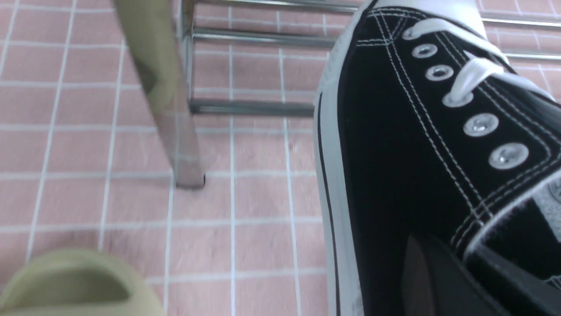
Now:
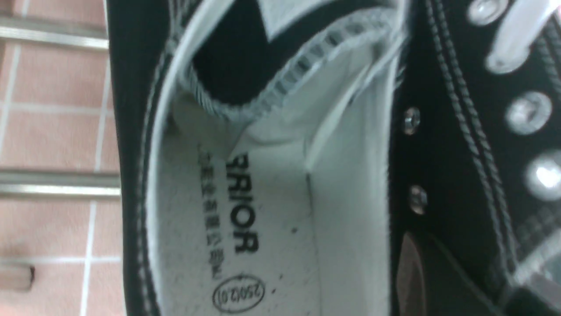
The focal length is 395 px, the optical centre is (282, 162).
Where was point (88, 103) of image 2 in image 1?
[221, 89]
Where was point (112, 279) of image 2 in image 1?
[247, 188]
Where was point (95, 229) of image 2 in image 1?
[233, 161]
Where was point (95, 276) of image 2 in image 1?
[237, 187]
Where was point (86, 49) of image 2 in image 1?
[216, 58]
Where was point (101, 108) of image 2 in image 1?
[229, 92]
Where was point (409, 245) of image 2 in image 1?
on the gripper
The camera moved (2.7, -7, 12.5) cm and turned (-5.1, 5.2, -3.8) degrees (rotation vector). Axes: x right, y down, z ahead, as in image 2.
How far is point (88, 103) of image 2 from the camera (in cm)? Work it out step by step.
In image 1: (221, 89)
Lens distortion: small
With the camera's turn undone = (221, 89) rotated by (5.1, -5.2, 3.8) degrees = (188, 45)
Disparity in x = 188 - 88 = 100 px
Pixels from centre = 188 - 282 = -94 px
Depth = (focal length * move right - pixels from centre * move ahead) / disparity = (395 * 2.7 - (-94) * 12.5) / 100 = (1066.5 - (-1175)) / 100 = 2241.5 / 100 = 22.4 cm
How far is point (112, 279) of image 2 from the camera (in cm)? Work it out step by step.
In image 1: (247, 188)
Lens distortion: small
With the camera's turn undone = (247, 188) rotated by (5.1, -5.2, 3.8) degrees = (210, 149)
Disparity in y = 149 - 279 = -130 px
Pixels from centre = 149 - 162 = -13 px
Depth = (focal length * move down - pixels from centre * move ahead) / disparity = (395 * (-7) - (-13) * 12.5) / (-130) = (-2765 - (-162.5)) / (-130) = -2602.5 / (-130) = 20.0 cm
